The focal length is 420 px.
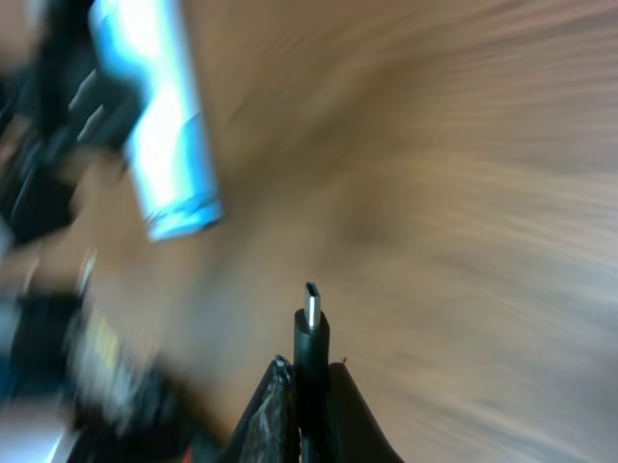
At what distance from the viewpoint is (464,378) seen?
0.986ft

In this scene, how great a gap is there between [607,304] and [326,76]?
32.5cm

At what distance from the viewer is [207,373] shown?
0.545m

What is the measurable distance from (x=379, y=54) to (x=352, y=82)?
0.037m

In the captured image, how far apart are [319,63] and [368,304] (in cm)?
25.9

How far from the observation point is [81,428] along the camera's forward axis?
0.453m

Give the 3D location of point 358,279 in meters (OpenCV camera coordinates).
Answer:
(0.045, 0.044, 0.379)

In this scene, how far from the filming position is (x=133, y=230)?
76.3 centimetres

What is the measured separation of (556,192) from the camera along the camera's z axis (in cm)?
26.7

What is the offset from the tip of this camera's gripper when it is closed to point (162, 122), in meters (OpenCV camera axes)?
(-0.085, -0.096, 0.143)

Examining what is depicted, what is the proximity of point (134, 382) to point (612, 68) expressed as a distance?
73.9 cm

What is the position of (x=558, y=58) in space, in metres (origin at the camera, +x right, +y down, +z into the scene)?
(0.168, -0.117, 0.274)

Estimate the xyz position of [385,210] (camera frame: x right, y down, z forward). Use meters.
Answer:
(0.067, -0.019, 0.364)

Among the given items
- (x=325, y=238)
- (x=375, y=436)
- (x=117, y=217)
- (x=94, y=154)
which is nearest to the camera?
(x=375, y=436)

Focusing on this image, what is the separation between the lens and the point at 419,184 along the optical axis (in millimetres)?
343

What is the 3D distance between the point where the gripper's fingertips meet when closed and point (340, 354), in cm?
30.3

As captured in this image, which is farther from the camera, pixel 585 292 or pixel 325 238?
pixel 325 238

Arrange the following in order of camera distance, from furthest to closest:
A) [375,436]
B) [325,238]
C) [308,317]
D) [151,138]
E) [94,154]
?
[325,238] > [94,154] > [151,138] > [308,317] > [375,436]

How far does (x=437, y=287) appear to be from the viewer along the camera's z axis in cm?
32.3

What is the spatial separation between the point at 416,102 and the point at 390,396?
248 millimetres

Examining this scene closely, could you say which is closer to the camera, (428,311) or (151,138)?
(151,138)

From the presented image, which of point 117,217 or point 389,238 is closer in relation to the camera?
point 389,238

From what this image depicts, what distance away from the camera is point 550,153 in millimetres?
272

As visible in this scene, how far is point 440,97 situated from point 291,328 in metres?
0.266

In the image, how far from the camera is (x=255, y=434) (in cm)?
6.2

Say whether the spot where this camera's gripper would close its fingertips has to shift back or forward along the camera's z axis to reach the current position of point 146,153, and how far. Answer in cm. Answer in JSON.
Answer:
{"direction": "forward", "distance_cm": 15.2}

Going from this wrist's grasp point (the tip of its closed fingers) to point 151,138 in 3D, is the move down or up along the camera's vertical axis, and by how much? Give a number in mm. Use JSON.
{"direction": "up", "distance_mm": 88}
